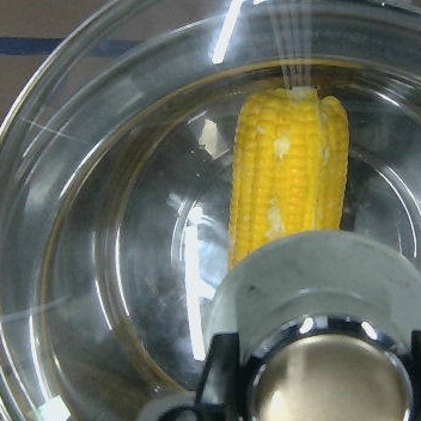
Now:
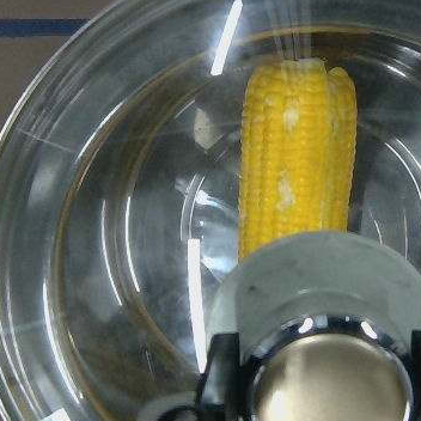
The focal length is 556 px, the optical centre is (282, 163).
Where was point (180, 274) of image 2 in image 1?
[169, 296]
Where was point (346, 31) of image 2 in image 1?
[337, 64]
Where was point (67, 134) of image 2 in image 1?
[58, 159]
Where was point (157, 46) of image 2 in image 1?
[149, 74]
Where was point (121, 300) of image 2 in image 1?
[109, 322]
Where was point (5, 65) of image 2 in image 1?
[1, 82]
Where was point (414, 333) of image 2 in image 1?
on the gripper
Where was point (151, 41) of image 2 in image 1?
[144, 69]
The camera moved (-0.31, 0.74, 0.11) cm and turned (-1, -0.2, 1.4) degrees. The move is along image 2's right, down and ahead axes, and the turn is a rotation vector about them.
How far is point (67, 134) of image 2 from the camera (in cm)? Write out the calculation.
In image 1: (58, 159)
Lens distortion: small
Corrected for the turn = (58, 159) rotated by (1, 0.2, -1.4) degrees = (60, 155)
Disparity in y = 155 - 134 = 21 px
Pixels from centre = 155 - 163 = -8 px
Depth = (focal length × move down - pixels from centre × move ahead) / disparity = (556 × 0.74 - (-8) × 0.11) / 21 = (411.44 - (-0.88)) / 21 = 412.32 / 21 = 19.6 cm
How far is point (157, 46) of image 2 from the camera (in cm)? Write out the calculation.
In image 1: (149, 74)
Lens distortion: small
Corrected for the turn = (149, 74) rotated by (1, 0.2, -1.4) degrees = (148, 67)
Disparity in y = 67 - 46 = 21 px
Pixels from centre = 67 - 163 = -96 px
Depth = (focal length × move down - pixels from centre × move ahead) / disparity = (556 × 0.74 - (-96) × 0.11) / 21 = (411.44 - (-10.56)) / 21 = 422 / 21 = 20.1 cm
